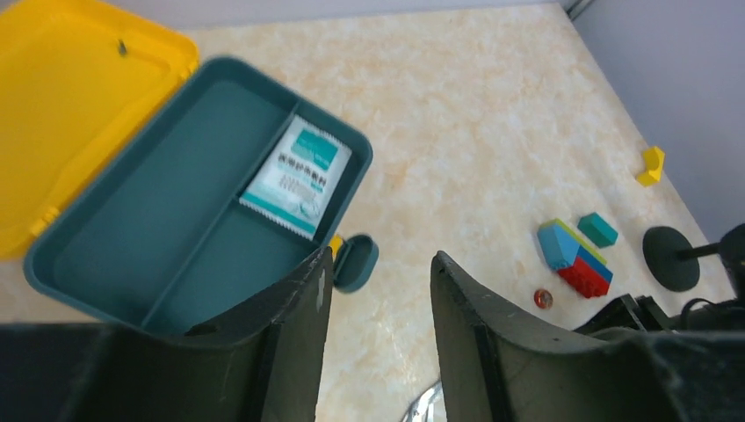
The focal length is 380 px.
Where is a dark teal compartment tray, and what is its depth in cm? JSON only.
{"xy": [158, 220], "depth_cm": 27.3}
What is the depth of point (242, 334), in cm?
6.9
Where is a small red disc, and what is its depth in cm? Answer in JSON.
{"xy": [543, 298], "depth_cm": 49.9}
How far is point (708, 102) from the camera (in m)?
0.670
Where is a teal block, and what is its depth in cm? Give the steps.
Location: (597, 229)
Edge pixels: (583, 216), (613, 244)
Size in the image = sqrt((613 - 583)^2 + (244 - 216)^2) = 41 px
Physical size: about 5.8 cm
Depth = focal length * physical size / size in the image = 380 * 5.8 / 41 = 53.8 cm
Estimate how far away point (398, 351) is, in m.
0.411
